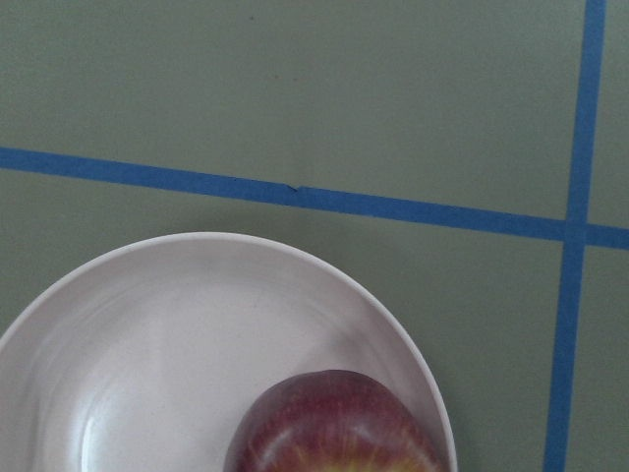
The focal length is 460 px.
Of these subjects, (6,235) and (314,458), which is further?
(6,235)

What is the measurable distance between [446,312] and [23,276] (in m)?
0.197

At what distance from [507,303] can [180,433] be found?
0.158m

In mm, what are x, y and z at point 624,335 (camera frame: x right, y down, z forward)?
(143, 45, 210)

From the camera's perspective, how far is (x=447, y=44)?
8.53 inches

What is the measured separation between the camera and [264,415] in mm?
152

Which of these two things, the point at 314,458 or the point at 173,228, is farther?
the point at 173,228

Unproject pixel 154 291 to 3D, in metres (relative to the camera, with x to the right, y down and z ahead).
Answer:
(-0.070, 0.023, 0.199)

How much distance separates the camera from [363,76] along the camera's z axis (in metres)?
0.216

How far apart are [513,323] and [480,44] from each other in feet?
0.433

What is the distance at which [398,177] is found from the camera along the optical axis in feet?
0.700

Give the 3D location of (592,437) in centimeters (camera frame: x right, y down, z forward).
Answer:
(12.7, 9.1, 20.7)

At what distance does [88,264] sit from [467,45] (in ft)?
0.641

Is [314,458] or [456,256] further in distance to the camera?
[456,256]

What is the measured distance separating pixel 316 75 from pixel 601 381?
0.636 feet

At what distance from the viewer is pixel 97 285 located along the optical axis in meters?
0.190

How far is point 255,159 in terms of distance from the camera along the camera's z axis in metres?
0.214

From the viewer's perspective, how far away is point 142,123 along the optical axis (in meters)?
0.214

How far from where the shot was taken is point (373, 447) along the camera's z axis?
143 millimetres

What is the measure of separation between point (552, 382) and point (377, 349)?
0.280 ft

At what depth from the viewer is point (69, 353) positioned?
0.197 m
